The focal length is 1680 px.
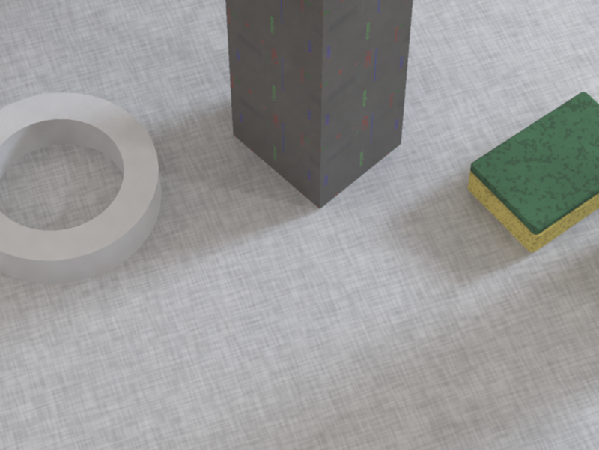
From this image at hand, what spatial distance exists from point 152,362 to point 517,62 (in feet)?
0.96

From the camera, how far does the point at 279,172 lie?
96.1 centimetres

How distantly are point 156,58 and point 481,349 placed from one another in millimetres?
272

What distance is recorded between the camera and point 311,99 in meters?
0.88

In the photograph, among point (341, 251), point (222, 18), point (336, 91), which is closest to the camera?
point (336, 91)

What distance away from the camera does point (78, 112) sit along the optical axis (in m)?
0.96

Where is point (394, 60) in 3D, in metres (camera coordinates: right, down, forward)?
(0.051, -0.088, 0.899)

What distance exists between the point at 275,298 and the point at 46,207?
144 mm

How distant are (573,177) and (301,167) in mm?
151

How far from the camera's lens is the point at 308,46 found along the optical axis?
2.762 ft

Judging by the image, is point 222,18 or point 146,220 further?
point 222,18

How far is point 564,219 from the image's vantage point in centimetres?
92.7

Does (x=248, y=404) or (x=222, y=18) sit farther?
(x=222, y=18)

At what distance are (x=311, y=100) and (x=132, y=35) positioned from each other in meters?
0.19

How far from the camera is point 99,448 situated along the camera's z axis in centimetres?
86.9

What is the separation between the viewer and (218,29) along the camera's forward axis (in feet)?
3.36

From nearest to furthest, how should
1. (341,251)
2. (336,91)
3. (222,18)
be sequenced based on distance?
1. (336,91)
2. (341,251)
3. (222,18)

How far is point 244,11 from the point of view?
87.1cm

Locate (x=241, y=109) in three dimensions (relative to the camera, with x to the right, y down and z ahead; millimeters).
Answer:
(-33, -65, 949)

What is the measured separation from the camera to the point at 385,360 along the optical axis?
0.90 m

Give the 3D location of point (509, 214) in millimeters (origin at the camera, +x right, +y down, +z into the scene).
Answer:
(116, -6, 929)

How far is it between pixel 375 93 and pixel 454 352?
0.478 ft
